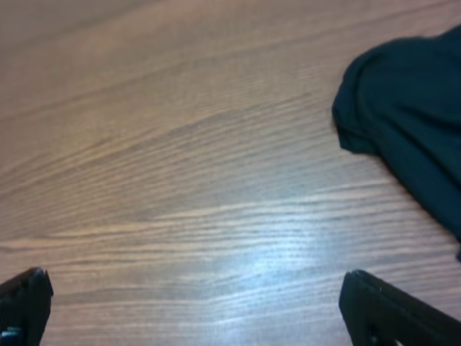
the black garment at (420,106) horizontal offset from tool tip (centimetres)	right: 20.8
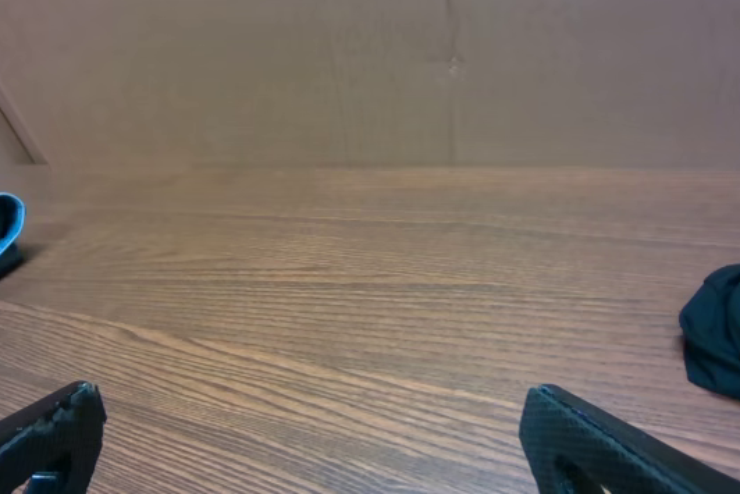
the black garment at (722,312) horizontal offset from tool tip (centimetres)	right: 25.8
